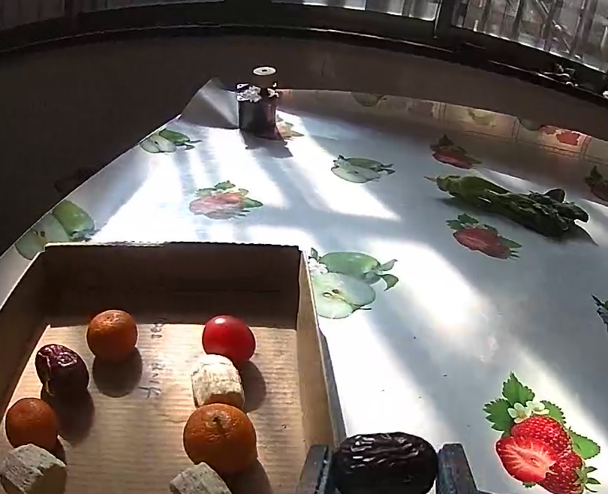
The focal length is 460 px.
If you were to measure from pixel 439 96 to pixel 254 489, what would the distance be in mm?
1283

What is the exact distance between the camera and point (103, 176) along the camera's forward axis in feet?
1.528

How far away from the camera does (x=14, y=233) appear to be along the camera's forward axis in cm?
168.1

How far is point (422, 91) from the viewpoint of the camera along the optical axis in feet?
4.200

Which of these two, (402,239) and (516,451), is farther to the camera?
(402,239)

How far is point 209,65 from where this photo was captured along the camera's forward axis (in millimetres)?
1321

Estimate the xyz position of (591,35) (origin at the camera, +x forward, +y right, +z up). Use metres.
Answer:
(1.207, 0.891, 0.761)

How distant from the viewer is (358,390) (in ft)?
0.863

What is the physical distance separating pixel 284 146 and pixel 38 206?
141.4 centimetres

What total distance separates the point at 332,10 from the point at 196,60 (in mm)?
436

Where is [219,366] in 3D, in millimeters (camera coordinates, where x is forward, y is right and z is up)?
(237, -46, -62)

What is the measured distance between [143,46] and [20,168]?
0.685m

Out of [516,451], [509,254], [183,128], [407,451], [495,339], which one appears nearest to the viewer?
[407,451]

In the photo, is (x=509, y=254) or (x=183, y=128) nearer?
(x=509, y=254)

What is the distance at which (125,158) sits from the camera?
0.514 metres

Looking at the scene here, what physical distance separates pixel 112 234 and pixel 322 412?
285 mm

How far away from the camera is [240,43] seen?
50.48 inches

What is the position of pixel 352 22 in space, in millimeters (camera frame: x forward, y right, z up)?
(1325, 120, 708)

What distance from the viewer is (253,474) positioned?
8.14 inches

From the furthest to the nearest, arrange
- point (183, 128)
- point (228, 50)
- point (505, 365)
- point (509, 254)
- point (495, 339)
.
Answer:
point (228, 50), point (183, 128), point (509, 254), point (495, 339), point (505, 365)

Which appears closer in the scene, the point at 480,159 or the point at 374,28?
the point at 480,159

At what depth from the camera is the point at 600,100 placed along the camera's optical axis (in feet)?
3.852

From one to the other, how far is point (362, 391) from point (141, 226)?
272 millimetres
